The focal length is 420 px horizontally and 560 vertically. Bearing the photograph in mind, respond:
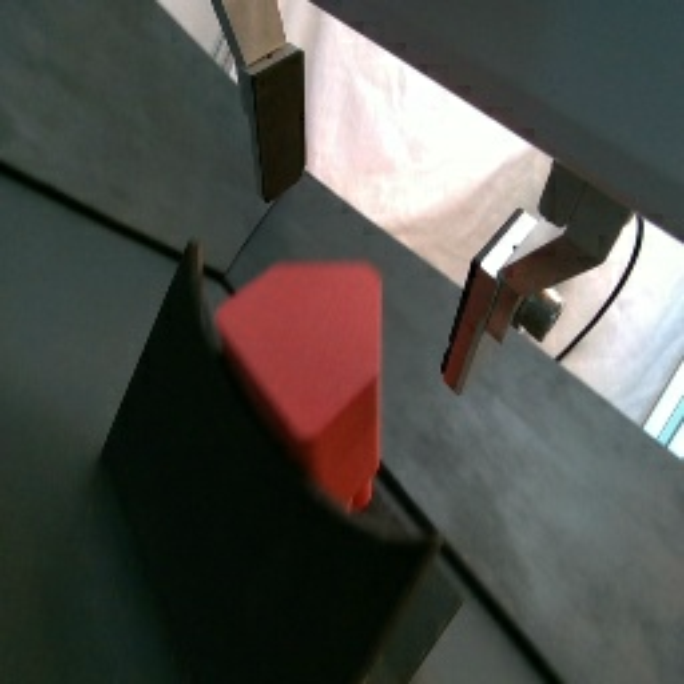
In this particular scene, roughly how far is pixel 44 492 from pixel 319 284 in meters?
0.11

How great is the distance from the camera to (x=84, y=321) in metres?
0.23

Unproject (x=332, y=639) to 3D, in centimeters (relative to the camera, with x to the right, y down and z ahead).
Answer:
(0.0, 5.5, 10.3)

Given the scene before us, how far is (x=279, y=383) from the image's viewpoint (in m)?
0.12

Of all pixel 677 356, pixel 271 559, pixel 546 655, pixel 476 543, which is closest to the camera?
pixel 271 559

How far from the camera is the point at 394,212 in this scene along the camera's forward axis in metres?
0.62

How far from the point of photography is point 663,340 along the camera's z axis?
44.5 cm

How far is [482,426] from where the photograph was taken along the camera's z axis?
36.5cm

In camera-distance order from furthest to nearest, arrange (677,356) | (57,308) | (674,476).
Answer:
(677,356)
(674,476)
(57,308)

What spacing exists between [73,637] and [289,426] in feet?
0.24

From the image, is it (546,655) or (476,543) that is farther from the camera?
(476,543)

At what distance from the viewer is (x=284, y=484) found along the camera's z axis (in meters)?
0.12

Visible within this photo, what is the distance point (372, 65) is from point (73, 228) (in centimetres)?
55.9

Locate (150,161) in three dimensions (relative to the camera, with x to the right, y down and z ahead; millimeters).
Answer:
(-184, -138, 419)

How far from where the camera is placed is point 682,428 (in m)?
0.40

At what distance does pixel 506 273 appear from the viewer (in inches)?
4.02

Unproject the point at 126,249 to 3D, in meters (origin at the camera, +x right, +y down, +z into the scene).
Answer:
(-0.186, -0.064, 0.373)

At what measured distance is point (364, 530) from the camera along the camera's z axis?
0.334ft

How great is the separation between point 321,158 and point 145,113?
34.7cm

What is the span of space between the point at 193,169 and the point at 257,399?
1.313ft

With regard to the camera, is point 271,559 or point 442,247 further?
point 442,247

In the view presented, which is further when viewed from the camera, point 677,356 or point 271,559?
point 677,356

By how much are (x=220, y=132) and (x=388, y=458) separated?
35.7cm
